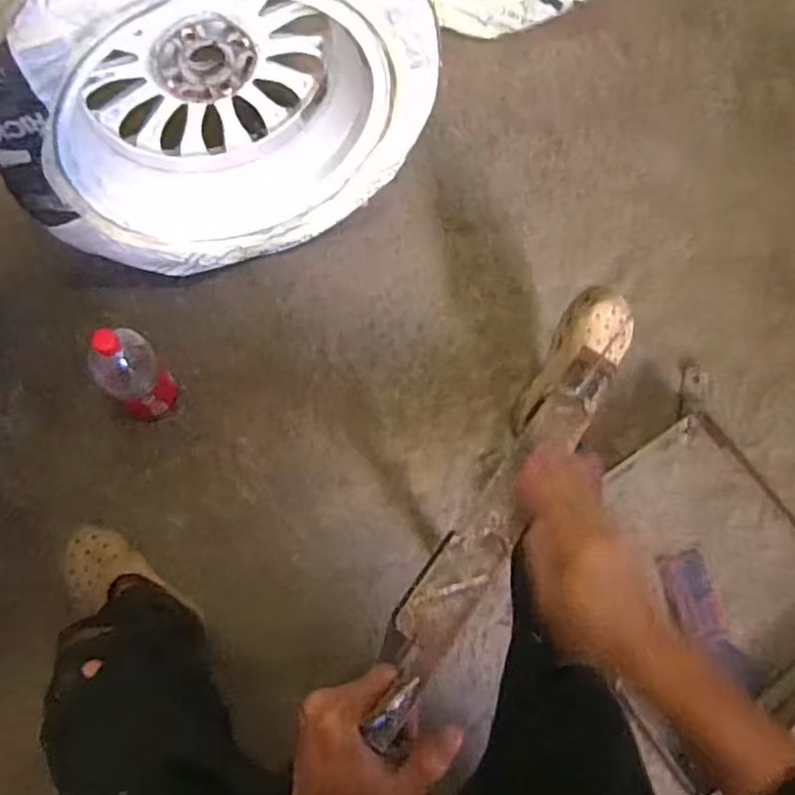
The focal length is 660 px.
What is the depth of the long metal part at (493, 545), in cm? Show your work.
Edges: (594, 351), (364, 740)
True size ≈ 31.4 cm
Size in pixels = √((594 − 364)² + (740 − 351)²) = 452 px
Distance = focal length × true size ÷ size in pixels = 660 × 31.4 ÷ 452 = 45.8 cm
